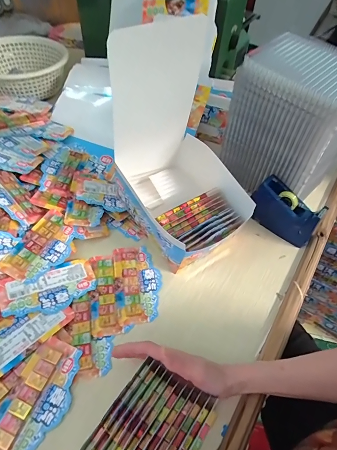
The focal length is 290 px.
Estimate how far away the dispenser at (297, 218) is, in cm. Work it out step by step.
Edge pixels: (253, 192), (314, 229)
True size ≈ 14.0 cm
Size in pixels = √((314 − 253)² + (229 − 192)²) = 71 px
Depth = focal length × true size / size in pixels = 290 × 14.0 / 71 = 57.2 cm
